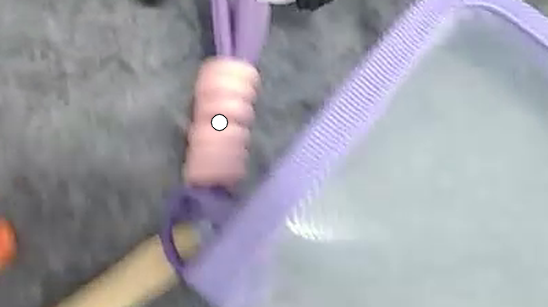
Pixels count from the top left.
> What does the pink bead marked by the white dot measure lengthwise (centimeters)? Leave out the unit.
3.5
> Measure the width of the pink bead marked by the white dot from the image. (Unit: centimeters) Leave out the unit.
1.6
